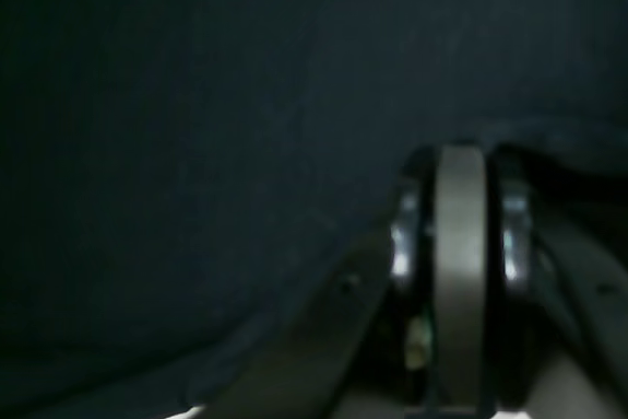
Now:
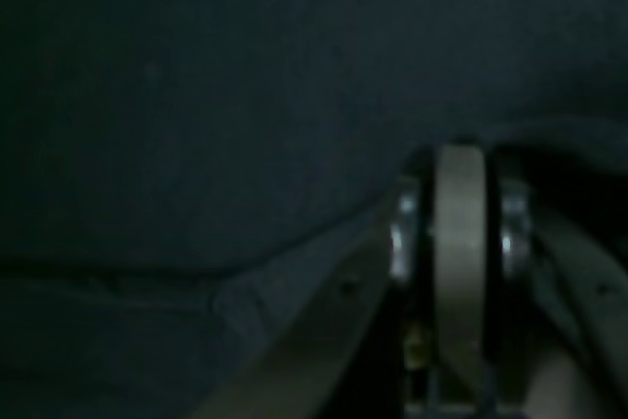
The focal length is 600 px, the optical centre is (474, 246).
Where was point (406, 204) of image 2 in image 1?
on the gripper
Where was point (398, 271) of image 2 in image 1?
on the gripper
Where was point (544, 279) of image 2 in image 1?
on the gripper
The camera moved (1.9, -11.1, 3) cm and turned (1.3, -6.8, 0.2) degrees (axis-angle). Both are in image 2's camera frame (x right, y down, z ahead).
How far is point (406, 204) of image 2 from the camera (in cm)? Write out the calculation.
Match in image 1: it moves with the camera, so can't triangulate
Estimated depth ≈ 9.8 cm
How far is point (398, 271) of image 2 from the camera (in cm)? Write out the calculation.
Match in image 1: it moves with the camera, so can't triangulate
Estimated depth ≈ 8.9 cm
